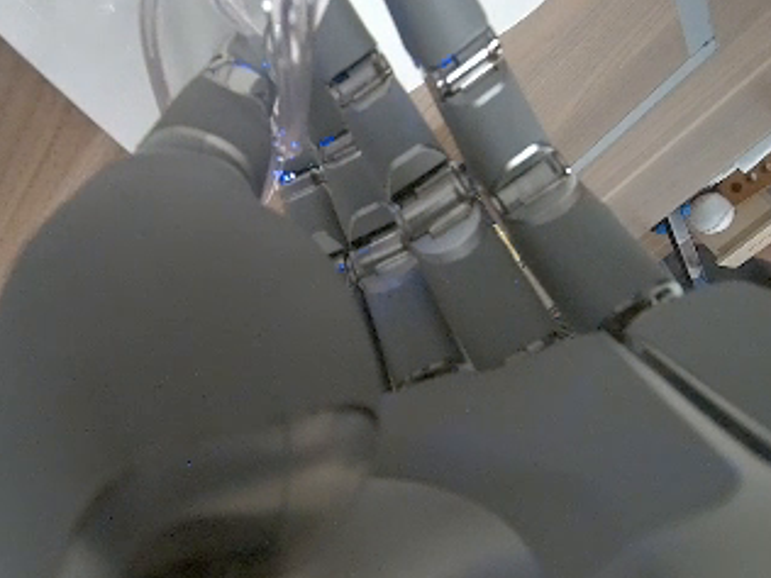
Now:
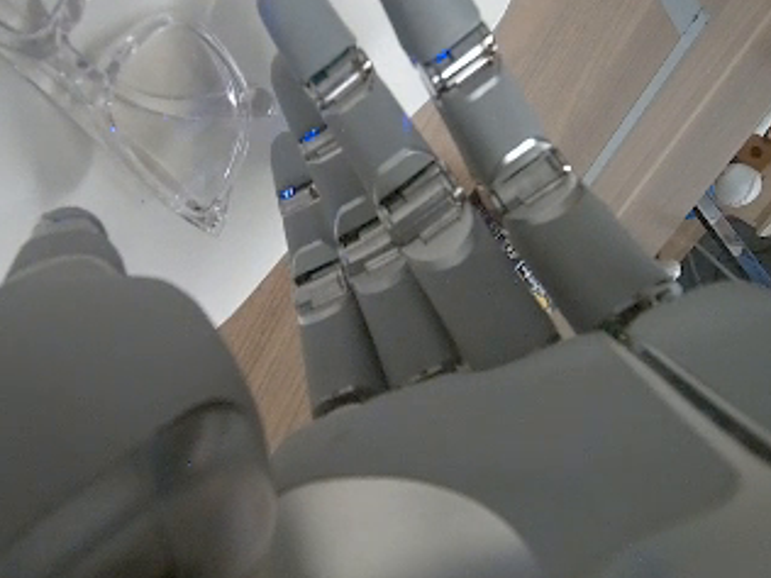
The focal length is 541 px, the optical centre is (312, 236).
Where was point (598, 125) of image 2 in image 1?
[600, 118]
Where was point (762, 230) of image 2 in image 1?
[722, 260]
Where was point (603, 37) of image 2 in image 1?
[623, 40]
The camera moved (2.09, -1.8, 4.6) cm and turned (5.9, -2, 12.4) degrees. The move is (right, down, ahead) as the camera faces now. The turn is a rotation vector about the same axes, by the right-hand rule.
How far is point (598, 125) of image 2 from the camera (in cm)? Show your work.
In image 1: (600, 118)
Lens distortion: small, but non-square pixels can throw off triangulation
Depth ≈ 35.6 cm
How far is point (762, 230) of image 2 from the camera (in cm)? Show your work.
In image 1: (722, 260)
Lens distortion: small
Without the rotation = (722, 260) rotated by (-5.9, 2, -12.4) degrees = (755, 223)
Disparity in x = 755 - 762 = -7 px, too small to triangulate
Depth ≈ 100.9 cm
